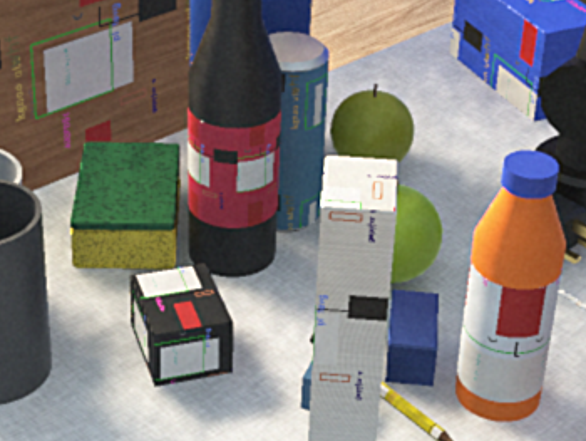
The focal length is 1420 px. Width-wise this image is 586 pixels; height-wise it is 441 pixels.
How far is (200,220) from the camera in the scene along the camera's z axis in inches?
37.04

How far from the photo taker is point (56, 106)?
1.457 metres

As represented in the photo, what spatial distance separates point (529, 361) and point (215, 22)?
0.916 feet

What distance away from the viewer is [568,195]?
1.016 metres

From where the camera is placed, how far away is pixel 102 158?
1004mm

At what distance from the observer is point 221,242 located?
3.086ft

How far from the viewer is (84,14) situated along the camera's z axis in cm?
142.9

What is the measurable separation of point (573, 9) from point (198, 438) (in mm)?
518

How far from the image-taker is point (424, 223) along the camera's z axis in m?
0.925

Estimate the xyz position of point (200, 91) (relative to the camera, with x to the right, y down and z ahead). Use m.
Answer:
(-0.058, -0.081, 0.888)

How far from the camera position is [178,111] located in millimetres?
1584

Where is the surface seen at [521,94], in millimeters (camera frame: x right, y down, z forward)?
(186, -102, 1154)

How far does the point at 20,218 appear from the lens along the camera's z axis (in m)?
0.842

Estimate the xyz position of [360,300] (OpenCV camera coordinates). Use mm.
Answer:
(34, 40, 705)
